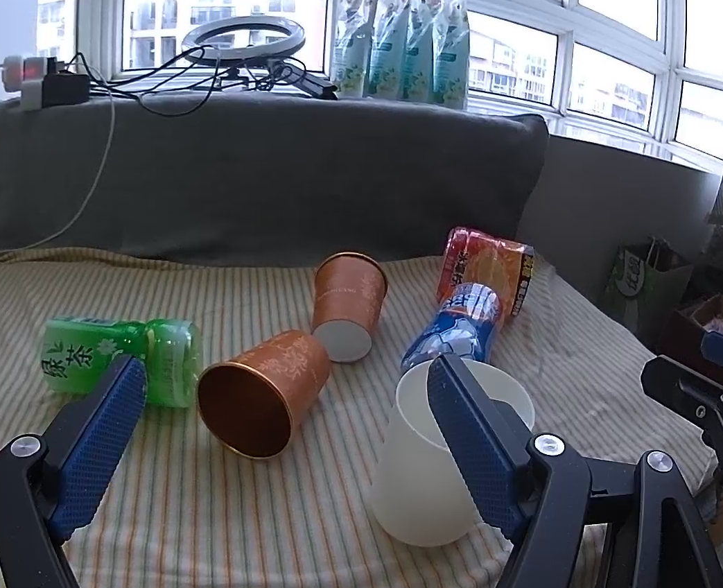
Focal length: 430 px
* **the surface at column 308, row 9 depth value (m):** 1.077
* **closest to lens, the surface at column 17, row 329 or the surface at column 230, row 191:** surface at column 17, row 329
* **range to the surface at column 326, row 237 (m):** 0.567
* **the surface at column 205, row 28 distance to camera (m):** 0.717
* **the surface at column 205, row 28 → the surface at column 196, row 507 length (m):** 0.871
